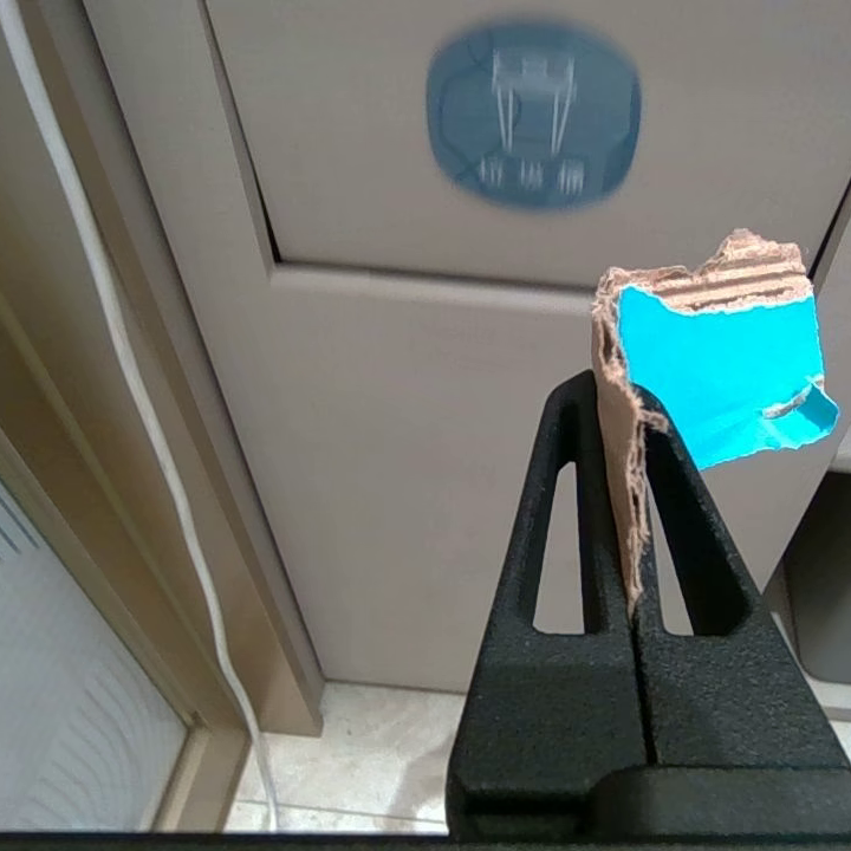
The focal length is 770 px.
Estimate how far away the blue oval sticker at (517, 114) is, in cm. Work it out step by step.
Real size: about 10.0 cm
Opposite edges: (426, 114), (641, 114)
Size in pixels = 641 - 426 = 215 px
Distance = focal length * real size / size in pixels = 770 * 10.0 / 215 = 35.8 cm
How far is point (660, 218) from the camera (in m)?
0.398
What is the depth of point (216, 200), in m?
0.394
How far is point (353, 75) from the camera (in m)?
0.346
